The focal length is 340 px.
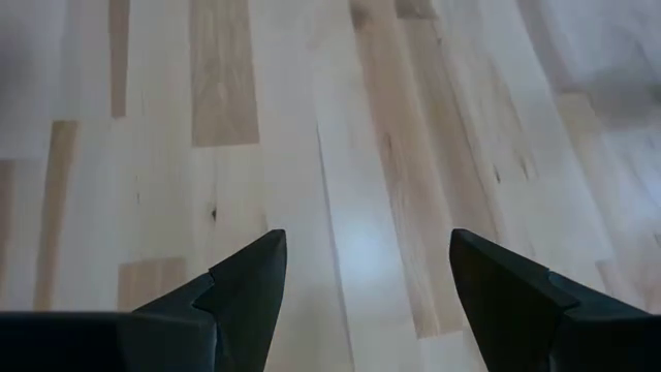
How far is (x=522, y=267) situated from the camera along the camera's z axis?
77 millimetres

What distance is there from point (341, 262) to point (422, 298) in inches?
2.34

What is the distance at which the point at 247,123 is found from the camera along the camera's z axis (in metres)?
0.24

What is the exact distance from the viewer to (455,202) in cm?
25.0

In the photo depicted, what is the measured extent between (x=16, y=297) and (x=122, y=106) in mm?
130

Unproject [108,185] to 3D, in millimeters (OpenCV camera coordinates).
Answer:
(-145, -2, 213)

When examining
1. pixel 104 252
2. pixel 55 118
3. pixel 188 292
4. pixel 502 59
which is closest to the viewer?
pixel 188 292

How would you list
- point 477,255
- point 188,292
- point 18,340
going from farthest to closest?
point 477,255
point 188,292
point 18,340

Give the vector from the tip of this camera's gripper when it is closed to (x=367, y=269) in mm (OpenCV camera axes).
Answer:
(11, 35, 114)

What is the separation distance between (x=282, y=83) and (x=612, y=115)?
0.30 m

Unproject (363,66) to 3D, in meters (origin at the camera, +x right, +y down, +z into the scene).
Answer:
(0.023, -0.101, 0.277)

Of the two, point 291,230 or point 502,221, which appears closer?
point 291,230

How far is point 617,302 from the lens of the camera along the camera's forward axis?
63 millimetres

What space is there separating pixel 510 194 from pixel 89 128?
1.011ft

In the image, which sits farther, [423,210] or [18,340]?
[423,210]

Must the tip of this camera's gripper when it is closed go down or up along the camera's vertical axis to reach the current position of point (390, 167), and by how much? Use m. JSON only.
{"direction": "up", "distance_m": 0.034}

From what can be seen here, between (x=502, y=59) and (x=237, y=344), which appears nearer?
(x=237, y=344)

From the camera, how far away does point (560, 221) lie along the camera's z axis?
10.20 inches

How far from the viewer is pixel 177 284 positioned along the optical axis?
201 millimetres

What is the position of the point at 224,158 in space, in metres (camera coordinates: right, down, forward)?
(-0.076, -0.020, 0.232)

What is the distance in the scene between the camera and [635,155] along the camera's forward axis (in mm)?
294

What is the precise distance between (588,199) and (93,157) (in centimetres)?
37.0

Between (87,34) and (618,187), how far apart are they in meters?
0.44

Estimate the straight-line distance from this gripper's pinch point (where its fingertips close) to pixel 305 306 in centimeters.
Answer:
11.8

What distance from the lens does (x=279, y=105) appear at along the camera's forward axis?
0.829 ft

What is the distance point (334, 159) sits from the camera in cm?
24.5

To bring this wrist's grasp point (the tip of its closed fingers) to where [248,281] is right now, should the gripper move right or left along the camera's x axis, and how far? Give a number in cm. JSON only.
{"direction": "left", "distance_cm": 2.9}
